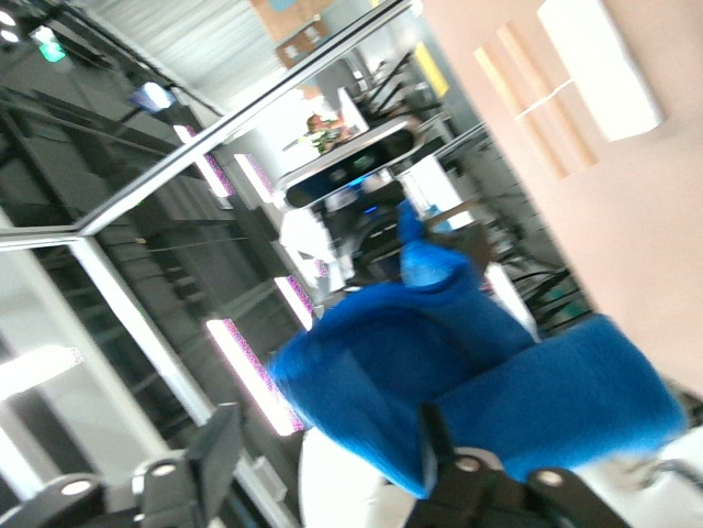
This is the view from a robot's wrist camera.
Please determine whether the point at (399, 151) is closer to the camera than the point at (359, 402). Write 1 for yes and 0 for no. 0
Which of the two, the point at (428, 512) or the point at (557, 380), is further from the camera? The point at (557, 380)
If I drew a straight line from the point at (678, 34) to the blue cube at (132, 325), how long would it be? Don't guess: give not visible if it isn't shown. not visible
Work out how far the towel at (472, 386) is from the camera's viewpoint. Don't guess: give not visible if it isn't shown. ~16.5 centimetres
